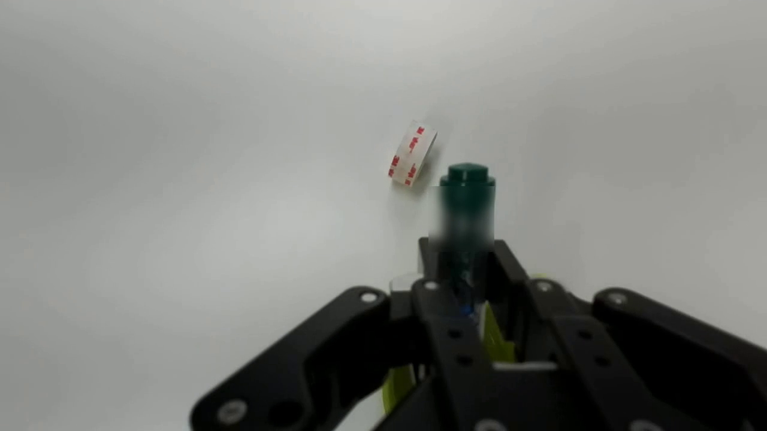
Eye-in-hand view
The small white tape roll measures 0.019 m across.
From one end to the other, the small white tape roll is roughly 0.043 m.
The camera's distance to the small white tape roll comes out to 0.292 m.
